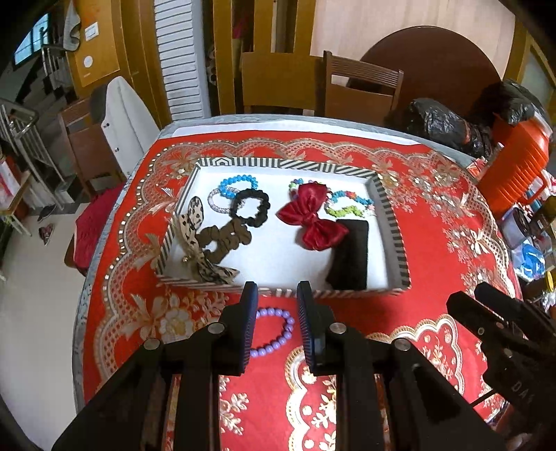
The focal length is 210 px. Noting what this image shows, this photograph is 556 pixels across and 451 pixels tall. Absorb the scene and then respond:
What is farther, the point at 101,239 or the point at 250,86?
the point at 250,86

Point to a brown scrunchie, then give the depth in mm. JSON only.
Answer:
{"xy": [226, 238], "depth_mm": 290}

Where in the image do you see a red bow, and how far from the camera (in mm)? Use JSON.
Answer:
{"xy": [313, 217], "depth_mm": 305}

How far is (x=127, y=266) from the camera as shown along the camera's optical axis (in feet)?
0.874

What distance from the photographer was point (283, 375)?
0.206 meters

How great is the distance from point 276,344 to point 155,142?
535 mm

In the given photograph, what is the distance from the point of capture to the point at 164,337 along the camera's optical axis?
219 mm

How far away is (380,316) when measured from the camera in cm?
24.9

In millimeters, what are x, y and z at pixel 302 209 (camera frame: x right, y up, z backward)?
(35, 36, -316)

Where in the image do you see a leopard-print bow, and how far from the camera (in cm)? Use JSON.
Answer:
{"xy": [189, 229], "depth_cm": 27.1}

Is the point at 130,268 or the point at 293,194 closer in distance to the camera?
the point at 130,268

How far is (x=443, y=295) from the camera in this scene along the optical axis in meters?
0.264

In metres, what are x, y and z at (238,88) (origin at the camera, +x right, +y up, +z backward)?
(-0.195, 0.711, -0.867)

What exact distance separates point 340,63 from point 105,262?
98.8 cm

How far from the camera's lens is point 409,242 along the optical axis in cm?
31.9

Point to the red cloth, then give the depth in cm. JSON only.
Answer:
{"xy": [434, 250], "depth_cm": 31.3}

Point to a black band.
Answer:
(349, 255)

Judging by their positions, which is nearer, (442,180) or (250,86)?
(442,180)

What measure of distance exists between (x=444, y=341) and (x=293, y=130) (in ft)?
1.778

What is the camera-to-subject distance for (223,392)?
0.622ft

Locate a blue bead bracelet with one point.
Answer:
[238, 186]

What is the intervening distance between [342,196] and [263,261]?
0.181 m

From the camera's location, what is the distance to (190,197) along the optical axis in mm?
329
